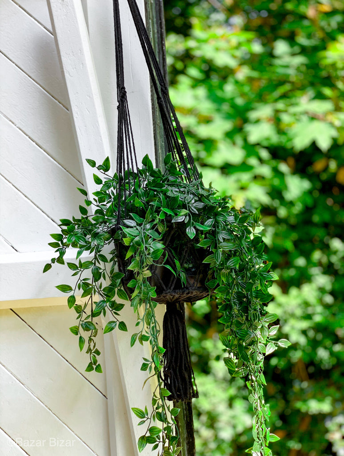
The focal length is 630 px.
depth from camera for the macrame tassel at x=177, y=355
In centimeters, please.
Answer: Maybe 133 centimeters.
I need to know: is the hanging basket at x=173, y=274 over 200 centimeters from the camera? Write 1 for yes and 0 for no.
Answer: 0
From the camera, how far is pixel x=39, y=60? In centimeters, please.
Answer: 153 centimeters or so.
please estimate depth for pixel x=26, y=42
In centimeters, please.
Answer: Its depth is about 153 centimeters.
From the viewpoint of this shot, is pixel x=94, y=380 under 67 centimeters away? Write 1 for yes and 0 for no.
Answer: 0
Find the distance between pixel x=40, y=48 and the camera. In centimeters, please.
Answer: The camera is 153 centimeters from pixel x=40, y=48.
